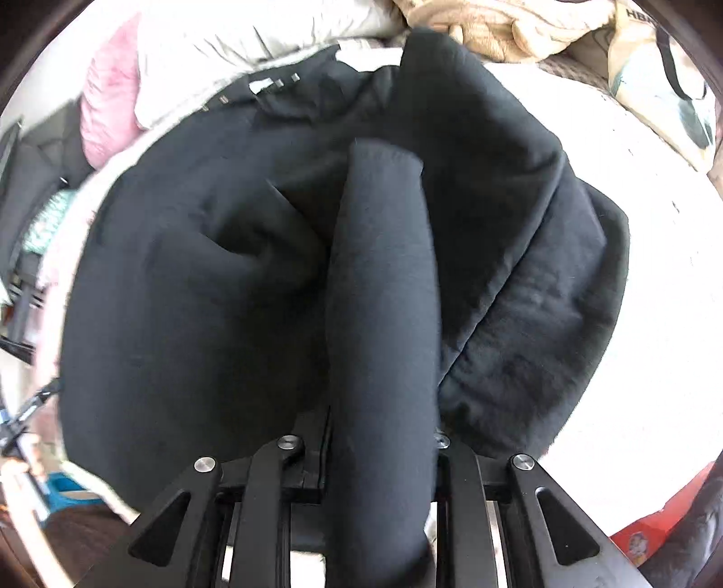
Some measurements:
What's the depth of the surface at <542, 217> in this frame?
About 112 mm
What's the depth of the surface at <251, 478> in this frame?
About 61 mm
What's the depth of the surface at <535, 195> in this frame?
About 110 mm
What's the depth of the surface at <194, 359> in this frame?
About 185 mm
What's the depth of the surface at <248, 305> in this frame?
About 194 mm
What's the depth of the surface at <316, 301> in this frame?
About 191 mm
